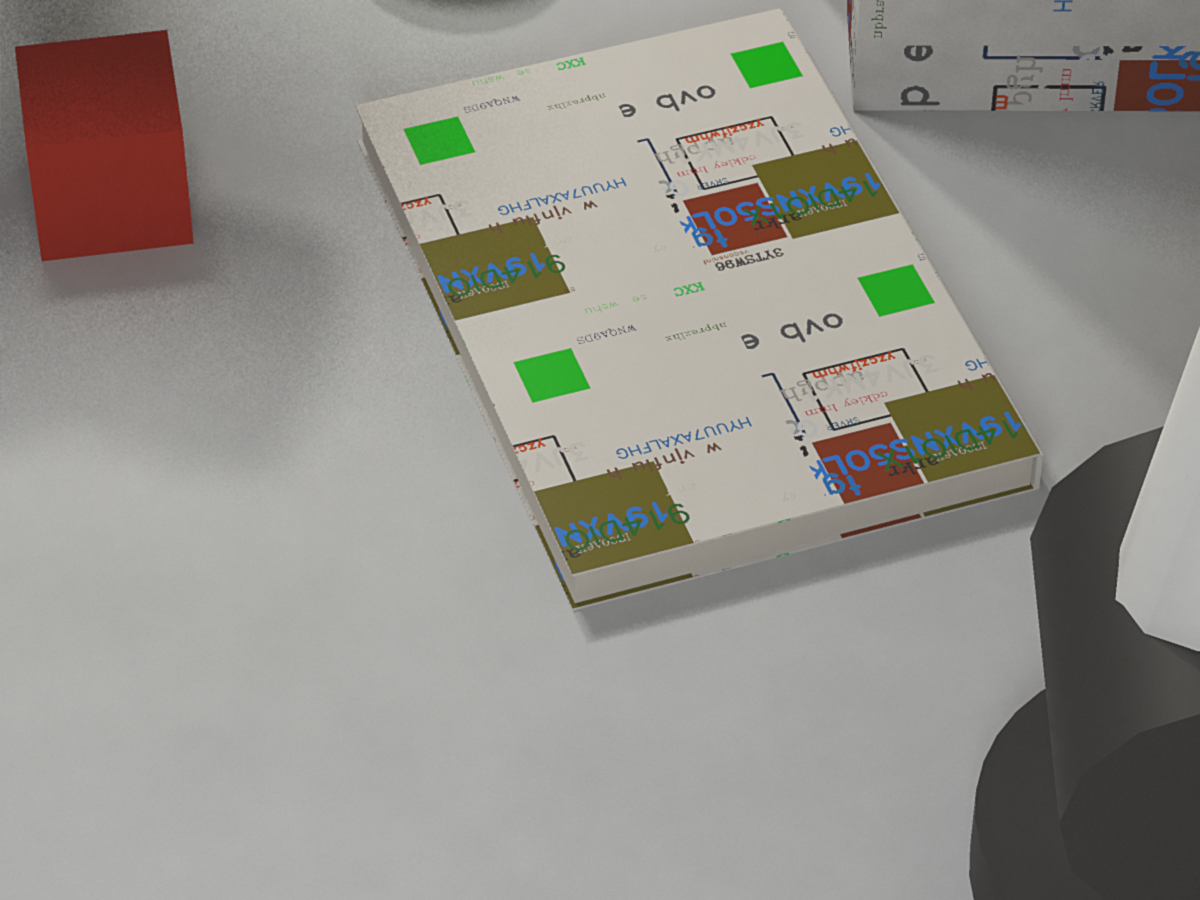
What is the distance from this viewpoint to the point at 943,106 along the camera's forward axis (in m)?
1.447

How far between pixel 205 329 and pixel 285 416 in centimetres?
5.0

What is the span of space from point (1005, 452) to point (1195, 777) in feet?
0.778

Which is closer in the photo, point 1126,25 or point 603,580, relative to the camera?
point 603,580

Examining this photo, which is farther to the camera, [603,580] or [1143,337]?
[1143,337]

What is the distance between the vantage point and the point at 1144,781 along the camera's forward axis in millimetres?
1092

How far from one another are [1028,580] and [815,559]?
0.224 ft

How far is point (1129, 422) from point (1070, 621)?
0.229 metres

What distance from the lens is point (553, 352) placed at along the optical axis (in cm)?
134.1

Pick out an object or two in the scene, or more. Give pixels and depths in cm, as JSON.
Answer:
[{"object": "cube", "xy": [104, 145], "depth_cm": 136.3}]

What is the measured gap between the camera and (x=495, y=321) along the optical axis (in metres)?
1.351

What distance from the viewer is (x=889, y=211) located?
1.388 meters

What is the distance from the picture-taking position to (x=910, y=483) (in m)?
1.300

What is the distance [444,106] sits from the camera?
1425mm

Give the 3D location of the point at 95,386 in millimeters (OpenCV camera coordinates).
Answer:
(-168, -21, 1354)

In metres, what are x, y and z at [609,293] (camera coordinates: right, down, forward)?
(0.003, -0.052, 1.360)

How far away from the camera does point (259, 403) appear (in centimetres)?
134.9

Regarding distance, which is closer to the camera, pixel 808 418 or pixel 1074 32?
pixel 808 418
